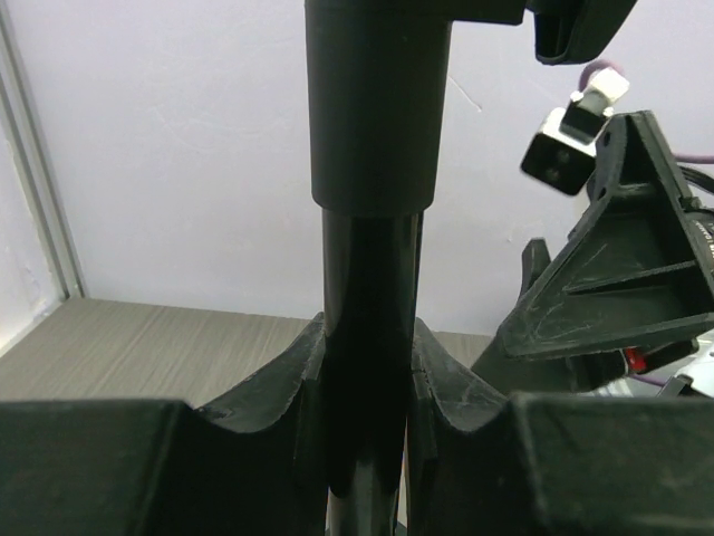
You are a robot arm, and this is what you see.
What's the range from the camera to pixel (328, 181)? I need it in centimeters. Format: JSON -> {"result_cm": 8.0}
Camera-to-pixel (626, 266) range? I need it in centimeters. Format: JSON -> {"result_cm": 18.7}
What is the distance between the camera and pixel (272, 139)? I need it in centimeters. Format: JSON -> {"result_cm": 61.9}
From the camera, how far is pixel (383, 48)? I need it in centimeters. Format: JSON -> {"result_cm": 7.1}
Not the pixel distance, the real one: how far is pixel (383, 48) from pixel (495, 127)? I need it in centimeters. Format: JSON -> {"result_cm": 55.5}
